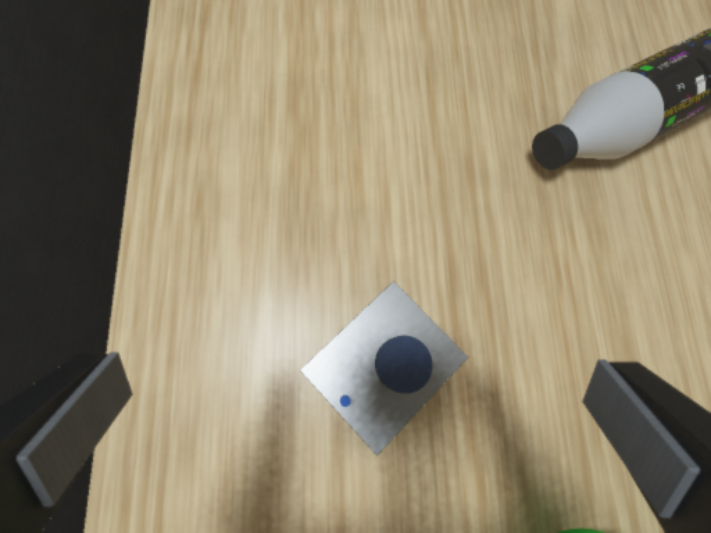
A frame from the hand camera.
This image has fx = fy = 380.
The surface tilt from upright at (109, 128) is 0 deg.
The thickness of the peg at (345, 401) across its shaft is 0.7 centimetres.
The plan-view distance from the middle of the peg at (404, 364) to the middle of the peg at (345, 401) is 4.5 centimetres.
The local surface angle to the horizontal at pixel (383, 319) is 0 deg.
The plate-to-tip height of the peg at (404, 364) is 1.1 centimetres.
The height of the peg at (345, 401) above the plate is 0.7 centimetres.
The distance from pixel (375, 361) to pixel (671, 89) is 28.0 centimetres.
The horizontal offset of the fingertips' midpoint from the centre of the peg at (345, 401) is 2.2 centimetres.
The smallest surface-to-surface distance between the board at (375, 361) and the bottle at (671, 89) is 14.5 centimetres.
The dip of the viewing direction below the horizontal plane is 76 deg.
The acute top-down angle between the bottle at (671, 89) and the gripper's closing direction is 29 deg.
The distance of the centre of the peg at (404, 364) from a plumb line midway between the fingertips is 4.2 centimetres.
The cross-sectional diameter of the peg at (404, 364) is 3.7 centimetres.
